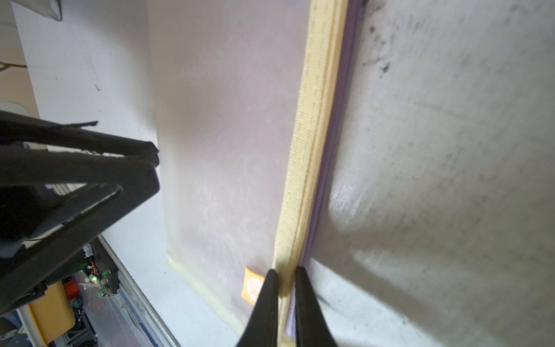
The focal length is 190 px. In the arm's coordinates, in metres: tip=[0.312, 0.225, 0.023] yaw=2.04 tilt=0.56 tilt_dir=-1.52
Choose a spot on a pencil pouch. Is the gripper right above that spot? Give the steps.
Pencil pouch: pixel (228, 135)
Where the gripper would land: (295, 263)
Error right in the image ≈ -0.042 m
Error up in the image ≈ 0.063 m
Image right, in the arm's axes = (cos(yaw), sin(yaw)) = (cos(2.04), sin(2.04)) = (-0.452, 0.892)
Image up, in the arm's axes = (-sin(yaw), cos(yaw)) = (-0.892, -0.452)
Move = error right * image right + error up * image up = -0.042 * (-0.452, 0.892) + 0.063 * (-0.892, -0.452) = (-0.037, -0.066) m
New position = tip + move = (0.312, 0.225) + (-0.037, -0.066) = (0.275, 0.159) m
Length of the move = sqrt((-0.037)^2 + (-0.066)^2) = 0.076 m
Lined up (within 0.02 m)? 0.076 >= 0.02, so no
